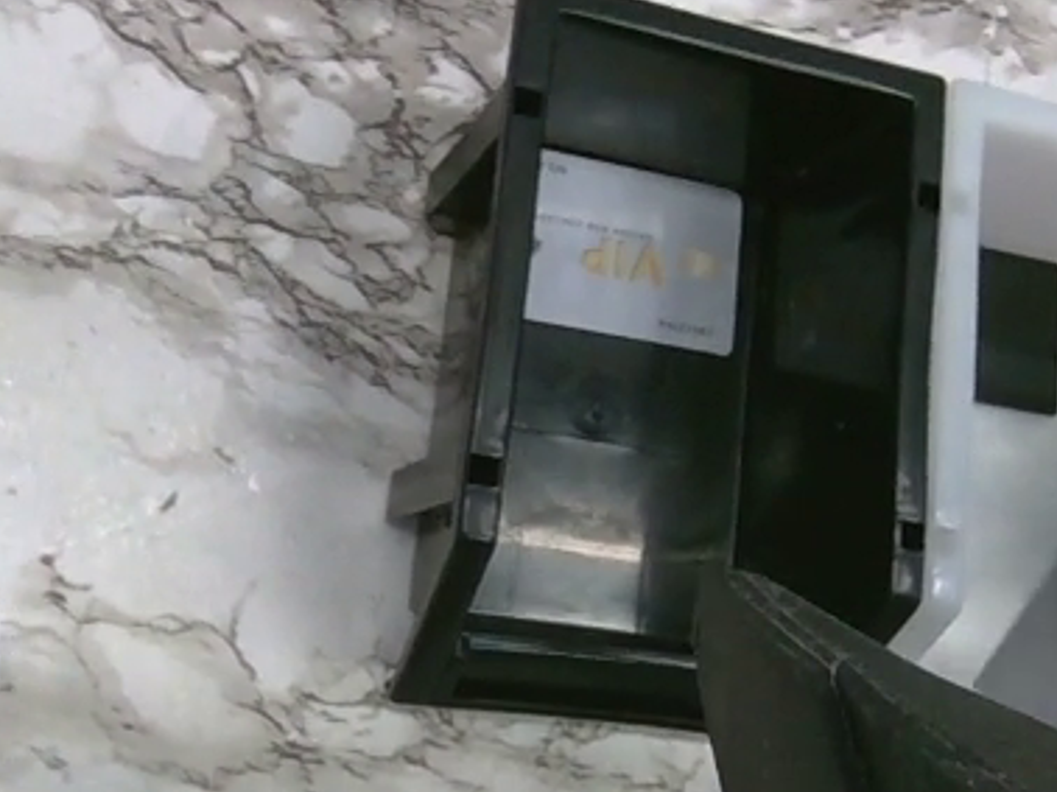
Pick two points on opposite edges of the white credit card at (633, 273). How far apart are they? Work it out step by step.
True size ≈ 5.3 cm
Edge pixels: (622, 338), (651, 175)
Apparent size = √((651 − 622)² + (338 − 175)²) = 166 px
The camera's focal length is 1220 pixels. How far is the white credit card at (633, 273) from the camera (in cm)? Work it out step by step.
Depth = focal length × true size ÷ apparent size = 1220 × 5.3 ÷ 166 = 39.0 cm
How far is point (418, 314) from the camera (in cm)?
35.9
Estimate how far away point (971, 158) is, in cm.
31.7
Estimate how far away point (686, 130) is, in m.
0.347
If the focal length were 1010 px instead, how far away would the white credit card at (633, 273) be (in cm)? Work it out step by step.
Depth = focal length × true size ÷ apparent size = 1010 × 5.3 ÷ 166 = 32.2 cm
